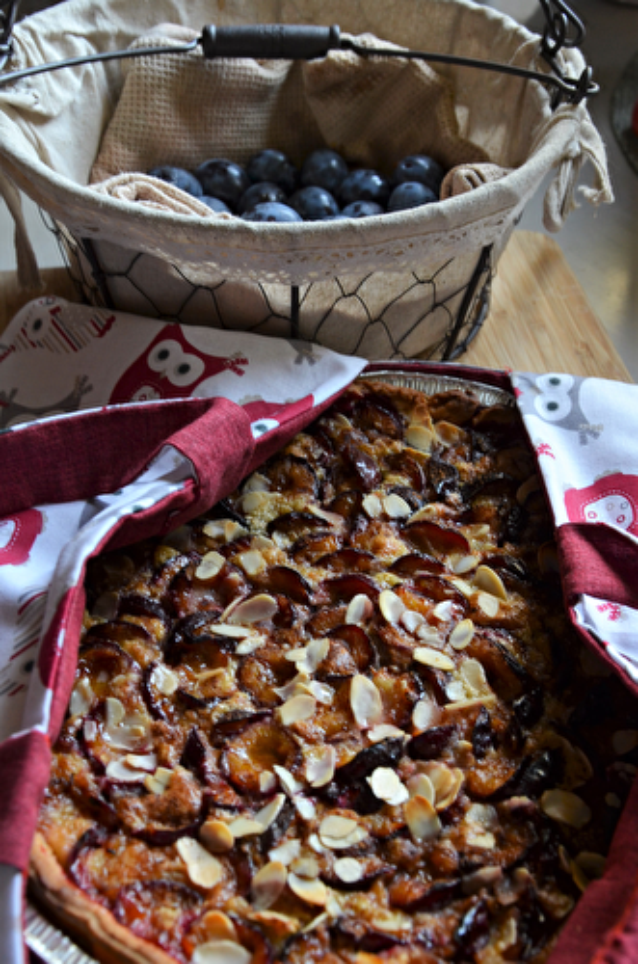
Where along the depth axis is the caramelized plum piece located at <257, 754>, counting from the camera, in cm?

45.1 cm.

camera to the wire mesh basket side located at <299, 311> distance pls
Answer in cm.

57.2 cm.

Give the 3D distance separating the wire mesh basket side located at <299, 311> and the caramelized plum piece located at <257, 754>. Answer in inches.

9.2 in.

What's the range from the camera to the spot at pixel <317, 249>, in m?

0.527 m.

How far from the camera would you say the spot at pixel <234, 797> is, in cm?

43.8 cm.

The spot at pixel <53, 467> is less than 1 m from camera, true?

Yes.

